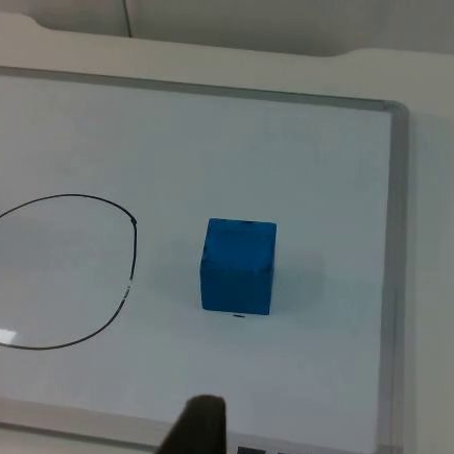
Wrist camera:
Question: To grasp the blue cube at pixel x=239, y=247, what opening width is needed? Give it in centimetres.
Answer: 4.9 centimetres

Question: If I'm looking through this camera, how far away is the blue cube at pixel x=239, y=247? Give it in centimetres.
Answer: 44.2 centimetres

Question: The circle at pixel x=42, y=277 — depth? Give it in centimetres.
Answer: 49.4 centimetres

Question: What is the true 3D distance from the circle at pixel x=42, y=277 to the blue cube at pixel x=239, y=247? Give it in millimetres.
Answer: 163 millimetres

